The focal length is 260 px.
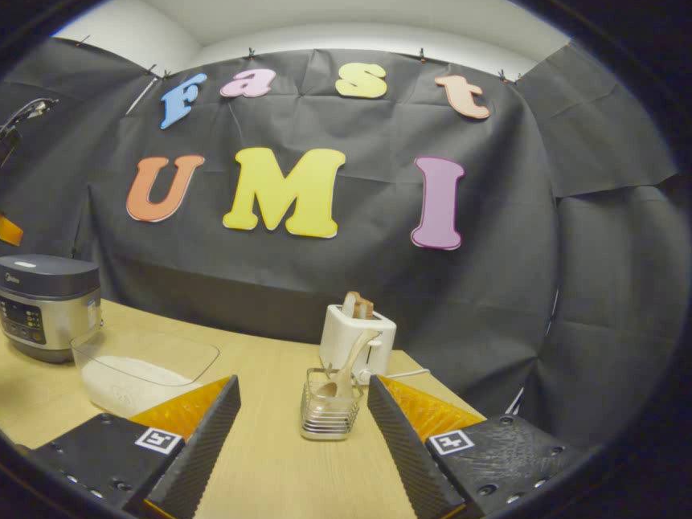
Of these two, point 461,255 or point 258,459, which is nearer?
point 258,459

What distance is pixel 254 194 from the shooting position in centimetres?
76.6

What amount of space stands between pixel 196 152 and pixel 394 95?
77.1 centimetres

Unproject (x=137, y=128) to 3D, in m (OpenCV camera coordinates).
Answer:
(-0.878, -0.721, 0.771)

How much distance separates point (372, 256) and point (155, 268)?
0.711 metres

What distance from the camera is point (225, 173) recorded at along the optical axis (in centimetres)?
78.1

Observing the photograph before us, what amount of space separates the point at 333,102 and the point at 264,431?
3.533 ft

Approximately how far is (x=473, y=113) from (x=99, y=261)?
1.585 m

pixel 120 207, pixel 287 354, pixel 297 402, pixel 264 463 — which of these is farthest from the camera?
pixel 120 207

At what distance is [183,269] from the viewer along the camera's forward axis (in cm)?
73.0

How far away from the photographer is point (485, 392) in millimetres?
686

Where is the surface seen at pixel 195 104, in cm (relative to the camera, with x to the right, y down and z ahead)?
(-59.1, -78.7, 82.1)

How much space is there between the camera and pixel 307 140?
0.790 meters

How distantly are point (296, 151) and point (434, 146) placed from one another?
0.441 meters

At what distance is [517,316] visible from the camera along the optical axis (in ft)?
2.331

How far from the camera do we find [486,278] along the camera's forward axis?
742 millimetres

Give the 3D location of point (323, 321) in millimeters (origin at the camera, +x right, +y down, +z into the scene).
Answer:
(-63, 207, 762)

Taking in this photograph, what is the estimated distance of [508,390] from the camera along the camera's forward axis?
0.673 m

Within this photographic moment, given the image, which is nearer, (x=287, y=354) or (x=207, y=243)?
(x=287, y=354)

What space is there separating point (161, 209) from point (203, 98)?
61.2cm

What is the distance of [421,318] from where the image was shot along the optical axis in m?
0.772

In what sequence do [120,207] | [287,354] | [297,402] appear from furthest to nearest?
[120,207] > [287,354] > [297,402]
